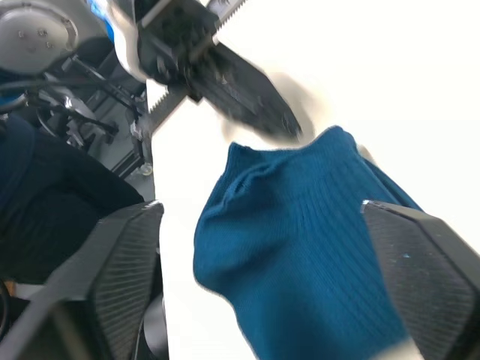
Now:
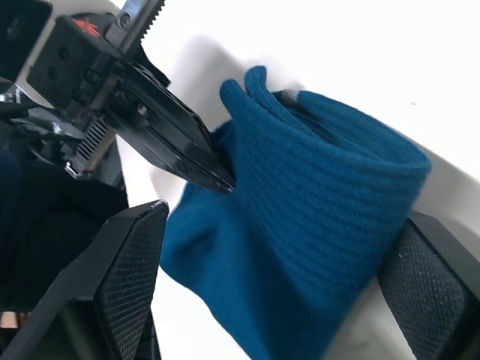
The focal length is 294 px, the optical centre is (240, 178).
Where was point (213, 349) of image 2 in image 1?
[227, 349]
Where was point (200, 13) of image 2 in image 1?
[259, 48]
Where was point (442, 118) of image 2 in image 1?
[466, 200]
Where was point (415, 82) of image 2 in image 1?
[447, 165]
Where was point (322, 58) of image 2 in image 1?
[370, 122]
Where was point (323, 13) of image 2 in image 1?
[377, 84]
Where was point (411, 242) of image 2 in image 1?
on the gripper
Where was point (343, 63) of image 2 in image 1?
[389, 132]
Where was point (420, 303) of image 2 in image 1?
on the gripper
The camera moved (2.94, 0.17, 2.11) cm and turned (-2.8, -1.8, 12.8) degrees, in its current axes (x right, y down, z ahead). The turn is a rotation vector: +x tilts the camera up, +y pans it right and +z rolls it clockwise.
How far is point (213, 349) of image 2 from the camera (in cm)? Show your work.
Same point in image 1: (227, 349)
Lens distortion: small
With the camera's turn undone = (227, 349) rotated by (2.8, 1.8, -12.8) degrees = (272, 328)
Shift in x = 272 − 213 = 59 px
Pixels from centre = 272 − 240 = 32 px
Depth = (focal length × move right − pixels from centre × move ahead) ÷ shift = (294 × 2.94 − 32 × 2.11) ÷ 59 = (864.36 − 67.52) ÷ 59 = 796.84 ÷ 59 = 13.5 cm
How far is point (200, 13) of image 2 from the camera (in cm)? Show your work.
Same point in image 1: (259, 48)
Lens distortion: small
With the camera's turn undone = (259, 48) rotated by (2.8, 1.8, -12.8) degrees = (237, 28)
Shift in x = 237 − 200 = 37 px
Pixels from centre = 237 − 240 = -3 px
Depth = (focal length × move right − pixels from centre × move ahead) ÷ shift = (294 × 2.94 − (-3) × 2.11) ÷ 37 = (864.36 − (-6.33)) ÷ 37 = 870.69 ÷ 37 = 23.5 cm
